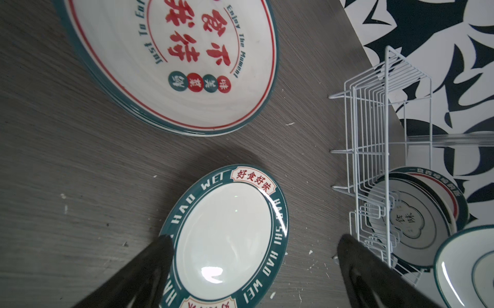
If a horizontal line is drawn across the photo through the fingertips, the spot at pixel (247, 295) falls below it.
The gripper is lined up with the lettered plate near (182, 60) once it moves 7 centimetres left and 8 centimetres up.
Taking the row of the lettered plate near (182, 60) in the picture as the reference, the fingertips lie below it.
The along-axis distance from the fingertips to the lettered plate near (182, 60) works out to 12 centimetres.
